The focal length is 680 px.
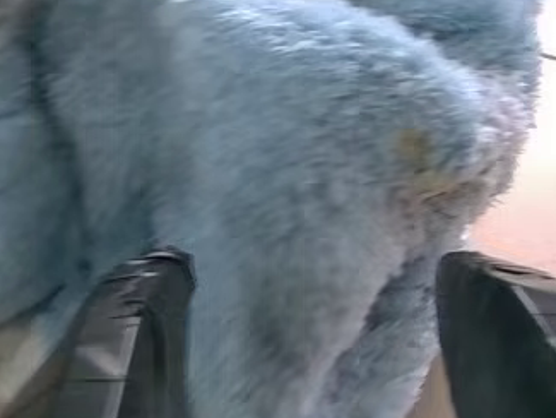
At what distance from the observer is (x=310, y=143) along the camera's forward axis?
0.095 m

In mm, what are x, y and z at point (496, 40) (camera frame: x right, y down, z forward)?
(36, -28, 113)

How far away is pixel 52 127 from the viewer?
118 millimetres

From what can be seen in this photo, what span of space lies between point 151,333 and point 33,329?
0.213 ft

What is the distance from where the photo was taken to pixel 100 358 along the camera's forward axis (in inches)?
2.63

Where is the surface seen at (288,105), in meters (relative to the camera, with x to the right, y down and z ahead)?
(0.001, -0.015, 0.097)

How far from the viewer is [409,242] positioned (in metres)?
0.106

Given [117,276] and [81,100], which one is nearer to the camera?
[117,276]

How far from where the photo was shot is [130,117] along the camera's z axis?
0.114 metres

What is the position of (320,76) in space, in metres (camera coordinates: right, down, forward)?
(0.006, -0.018, 0.094)

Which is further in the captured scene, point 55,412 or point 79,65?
point 79,65

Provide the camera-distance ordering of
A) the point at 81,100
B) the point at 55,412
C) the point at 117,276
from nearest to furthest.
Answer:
the point at 55,412
the point at 117,276
the point at 81,100

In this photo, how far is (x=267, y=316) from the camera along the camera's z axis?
0.104m

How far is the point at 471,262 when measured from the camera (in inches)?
3.43

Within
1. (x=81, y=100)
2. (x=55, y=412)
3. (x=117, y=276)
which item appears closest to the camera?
(x=55, y=412)

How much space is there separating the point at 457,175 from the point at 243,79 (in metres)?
0.034

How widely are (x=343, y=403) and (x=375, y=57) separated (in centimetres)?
6.0

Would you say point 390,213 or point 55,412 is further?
point 390,213

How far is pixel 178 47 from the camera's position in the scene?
0.108 metres

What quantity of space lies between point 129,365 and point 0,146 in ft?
0.214

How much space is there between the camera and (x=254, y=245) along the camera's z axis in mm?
102

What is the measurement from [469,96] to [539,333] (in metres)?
0.039

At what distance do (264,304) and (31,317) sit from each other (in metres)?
0.052
